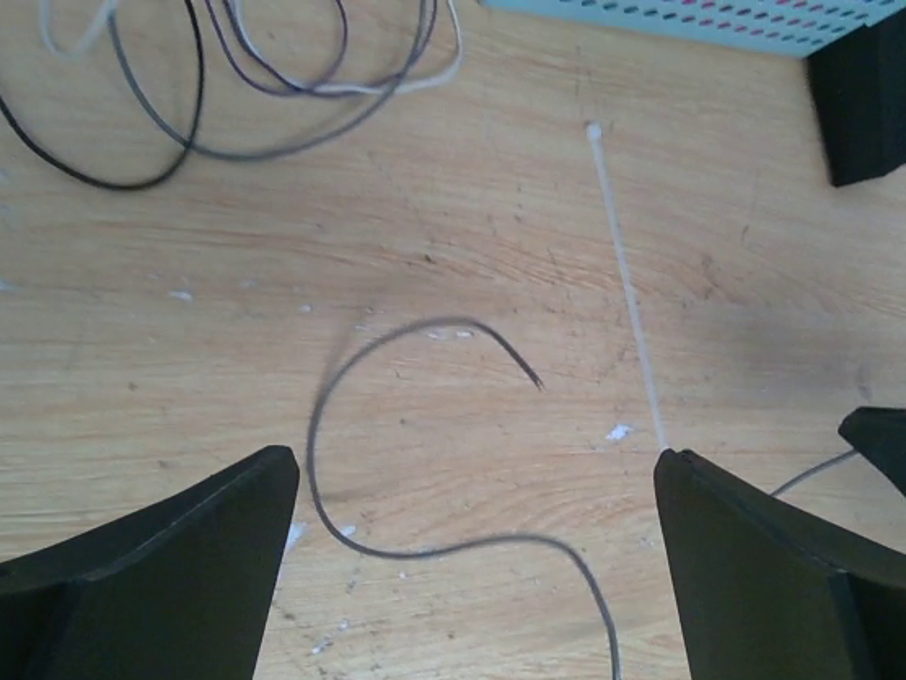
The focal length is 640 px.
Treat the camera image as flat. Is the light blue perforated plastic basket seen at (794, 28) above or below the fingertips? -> above
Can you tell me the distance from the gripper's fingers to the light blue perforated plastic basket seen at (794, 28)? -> 42.5 centimeters
